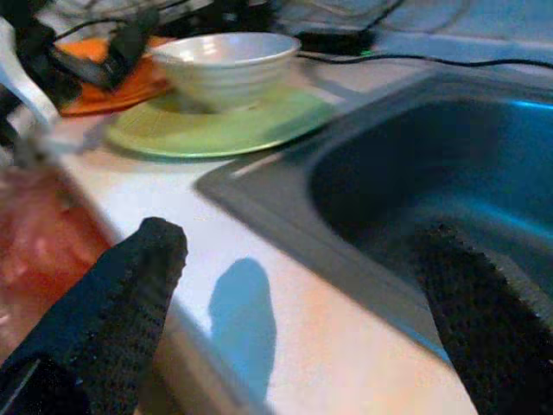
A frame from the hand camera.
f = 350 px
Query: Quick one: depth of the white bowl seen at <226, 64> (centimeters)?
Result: approx. 32.2 cm
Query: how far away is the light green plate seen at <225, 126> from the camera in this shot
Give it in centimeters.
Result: approx. 35.5 cm
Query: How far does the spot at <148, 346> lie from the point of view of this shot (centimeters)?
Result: approx. 7.7 cm
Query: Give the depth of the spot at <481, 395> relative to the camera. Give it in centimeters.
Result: approx. 7.3 cm
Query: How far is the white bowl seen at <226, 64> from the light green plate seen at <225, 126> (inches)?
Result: approx. 2.4 in
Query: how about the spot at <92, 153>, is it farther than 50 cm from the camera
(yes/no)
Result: no
